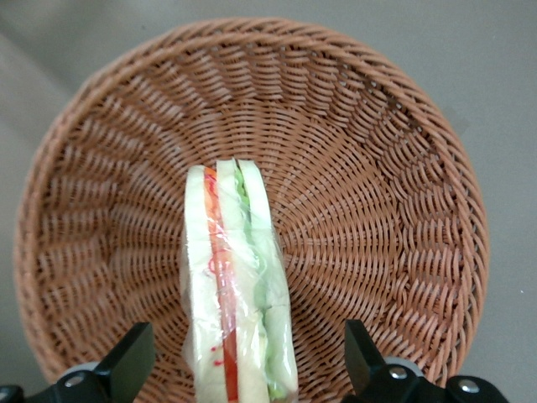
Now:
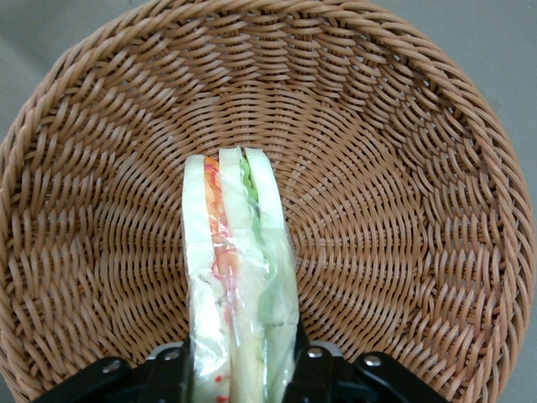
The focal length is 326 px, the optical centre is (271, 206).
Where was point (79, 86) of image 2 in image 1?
[101, 106]
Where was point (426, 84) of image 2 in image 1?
[398, 107]
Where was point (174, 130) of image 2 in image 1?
[181, 142]
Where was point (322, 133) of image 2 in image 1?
[311, 146]
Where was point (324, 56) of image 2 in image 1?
[312, 80]
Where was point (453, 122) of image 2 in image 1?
[421, 140]
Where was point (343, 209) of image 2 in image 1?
[328, 213]
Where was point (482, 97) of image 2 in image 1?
[444, 119]
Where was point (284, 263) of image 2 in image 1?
[271, 257]
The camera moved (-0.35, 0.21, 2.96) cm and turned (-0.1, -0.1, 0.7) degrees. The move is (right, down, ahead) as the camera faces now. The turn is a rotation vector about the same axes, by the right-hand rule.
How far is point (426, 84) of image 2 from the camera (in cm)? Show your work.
In image 1: (398, 107)
Lens distortion: small
Without the rotation = (398, 107) rotated by (0.1, 0.1, -0.7) degrees = (397, 105)
Shift in x = 397 - 426 = -29 px
Pixels from centre = 397 - 271 = 126 px
Depth = (focal length × move right - pixels from centre × move ahead) / shift = (326 × (-0.35) - 126 × 2.96) / (-29) = (-114.1 - 372.96) / (-29) = -487.06 / (-29) = 16.8 cm
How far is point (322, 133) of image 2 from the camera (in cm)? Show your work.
In image 1: (311, 146)
Lens distortion: small
Without the rotation = (311, 146) rotated by (0.1, 0.1, -0.7) degrees = (311, 145)
Shift in y = 145 - 133 = 12 px
Pixels from centre = 145 - 206 = -61 px
Depth = (focal length × move down - pixels from centre × move ahead) / shift = (326 × 0.21 - (-61) × 2.96) / 12 = (68.46 - (-180.56)) / 12 = 249.02 / 12 = 20.8 cm
